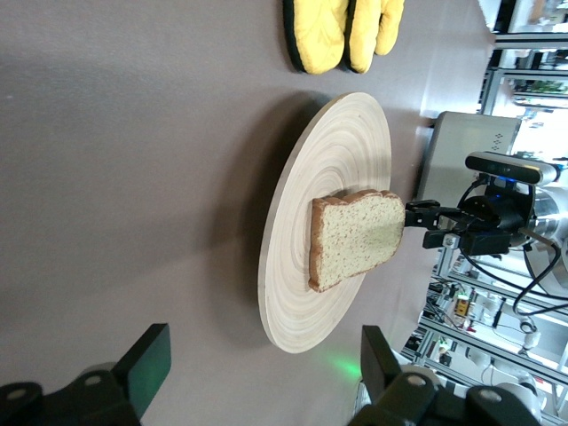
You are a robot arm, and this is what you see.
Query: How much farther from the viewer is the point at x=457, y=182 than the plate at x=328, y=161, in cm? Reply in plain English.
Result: 38.7 cm behind.
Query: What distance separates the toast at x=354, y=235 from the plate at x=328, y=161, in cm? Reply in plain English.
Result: Just about 11.1 cm.
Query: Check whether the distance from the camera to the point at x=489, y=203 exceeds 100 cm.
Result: No.
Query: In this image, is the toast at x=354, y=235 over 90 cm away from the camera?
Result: No.
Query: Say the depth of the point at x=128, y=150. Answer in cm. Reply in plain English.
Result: The depth is 20.9 cm.
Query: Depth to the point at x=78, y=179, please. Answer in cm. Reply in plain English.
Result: Close to 18.9 cm.
